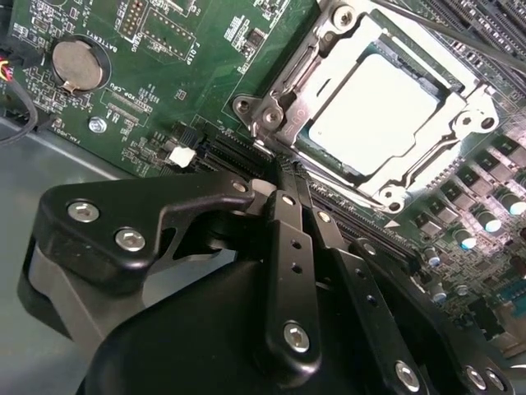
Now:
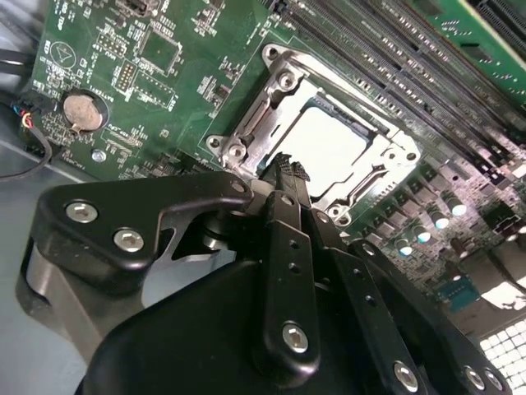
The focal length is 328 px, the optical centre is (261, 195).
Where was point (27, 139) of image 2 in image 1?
[7, 102]
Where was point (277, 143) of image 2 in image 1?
[324, 104]
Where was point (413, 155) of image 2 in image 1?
[490, 122]
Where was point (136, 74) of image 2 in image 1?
[147, 14]
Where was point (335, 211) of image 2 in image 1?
[388, 194]
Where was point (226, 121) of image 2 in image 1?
[259, 77]
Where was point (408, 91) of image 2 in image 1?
[495, 34]
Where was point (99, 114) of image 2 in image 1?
[98, 67]
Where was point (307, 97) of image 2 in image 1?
[368, 41]
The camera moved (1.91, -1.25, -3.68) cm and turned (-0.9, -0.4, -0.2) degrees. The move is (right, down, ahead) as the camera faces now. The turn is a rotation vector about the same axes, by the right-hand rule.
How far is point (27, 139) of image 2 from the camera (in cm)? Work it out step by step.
In image 1: (7, 102)
Lens distortion: small
Without the rotation = (7, 102) rotated by (0.9, 0.4, 0.2) degrees = (10, 96)
Parallax in y = 96 - 139 = -43 px
Pixels from centre = 96 - 195 = -99 px
Depth = (focal length · move down - pixels from centre · move ahead) / parallax = (328 · (-1.25) - (-99) · (-3.68)) / (-43) = (-410 - 364.32) / (-43) = -774.32 / (-43) = 18.0 cm
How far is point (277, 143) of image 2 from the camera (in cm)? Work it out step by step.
In image 1: (324, 104)
Lens distortion: small
Without the rotation = (324, 104) rotated by (0.9, 0.4, 0.2) degrees = (327, 99)
Parallax in x = 327 - 277 = 50 px
Pixels from centre = 327 - 261 = 66 px
Depth = (focal length · move right - pixels from centre · move ahead) / parallax = (328 · 1.91 - 66 · (-3.68)) / 50 = (626.48 - (-242.88)) / 50 = 869.36 / 50 = 17.4 cm
